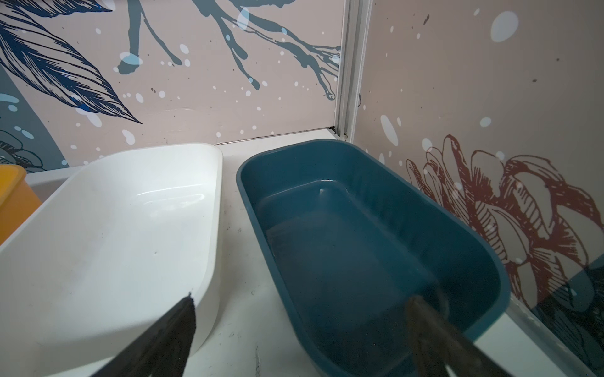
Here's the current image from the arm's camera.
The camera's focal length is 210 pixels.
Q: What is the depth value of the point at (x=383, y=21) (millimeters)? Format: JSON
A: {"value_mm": 351}
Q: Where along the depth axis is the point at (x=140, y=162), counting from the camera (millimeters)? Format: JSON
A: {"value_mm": 281}
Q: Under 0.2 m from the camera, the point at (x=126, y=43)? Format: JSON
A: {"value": false}
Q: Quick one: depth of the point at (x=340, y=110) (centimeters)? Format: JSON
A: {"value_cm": 50.8}
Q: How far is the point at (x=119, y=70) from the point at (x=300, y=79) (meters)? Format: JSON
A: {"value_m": 0.328}
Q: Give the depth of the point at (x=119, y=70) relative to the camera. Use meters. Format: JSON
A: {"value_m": 0.361}
